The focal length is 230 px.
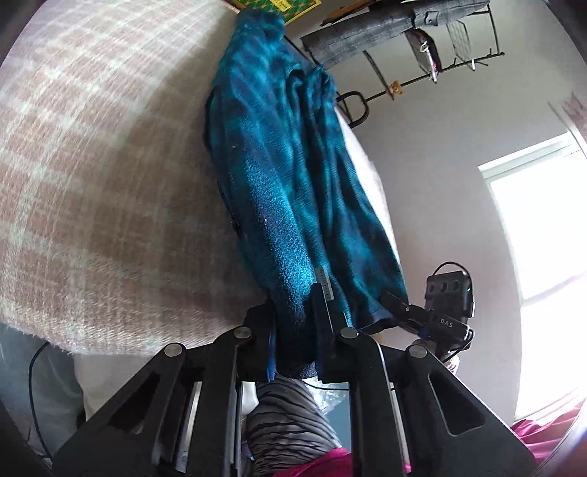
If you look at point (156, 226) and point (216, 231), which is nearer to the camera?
point (156, 226)

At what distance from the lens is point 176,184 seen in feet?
0.474

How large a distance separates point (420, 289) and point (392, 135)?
106.4cm

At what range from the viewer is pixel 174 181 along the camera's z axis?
0.143 m

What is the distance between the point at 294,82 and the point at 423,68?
1253 millimetres

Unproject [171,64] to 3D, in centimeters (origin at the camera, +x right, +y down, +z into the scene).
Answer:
(-12.8, -17.4, 15.8)

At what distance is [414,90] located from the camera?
4.350 feet

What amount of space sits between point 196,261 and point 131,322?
0.063m

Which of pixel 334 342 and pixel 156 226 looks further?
pixel 156 226

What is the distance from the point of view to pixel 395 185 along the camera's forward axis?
132.9 centimetres

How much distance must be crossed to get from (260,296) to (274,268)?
0.271ft

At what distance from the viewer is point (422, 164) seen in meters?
1.229

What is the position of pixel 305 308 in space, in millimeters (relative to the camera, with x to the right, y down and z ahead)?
(5, 37, 103)

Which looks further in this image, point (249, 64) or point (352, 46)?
point (352, 46)

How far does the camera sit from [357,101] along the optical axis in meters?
1.297

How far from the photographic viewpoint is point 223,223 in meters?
0.171

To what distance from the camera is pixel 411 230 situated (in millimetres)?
1205

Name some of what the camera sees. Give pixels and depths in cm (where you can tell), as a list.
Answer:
- bright window [542, 227]
- clothes rack [411, 80]: 104.8 cm
